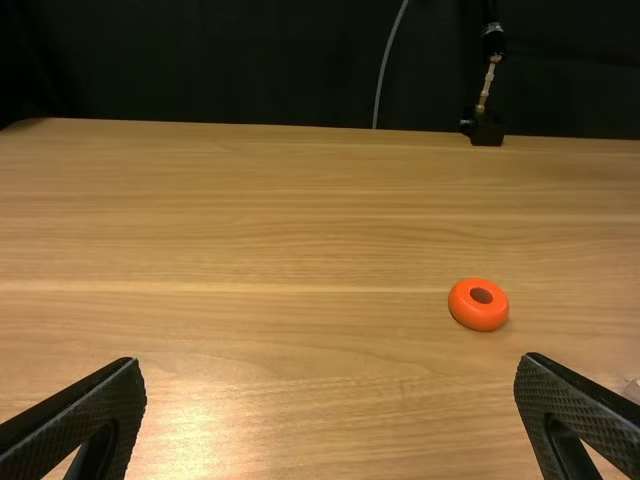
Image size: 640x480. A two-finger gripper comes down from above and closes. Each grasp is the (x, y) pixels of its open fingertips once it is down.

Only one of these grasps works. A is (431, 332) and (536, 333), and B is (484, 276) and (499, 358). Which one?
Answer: B

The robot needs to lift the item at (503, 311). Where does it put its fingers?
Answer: [[434, 294], [519, 330]]

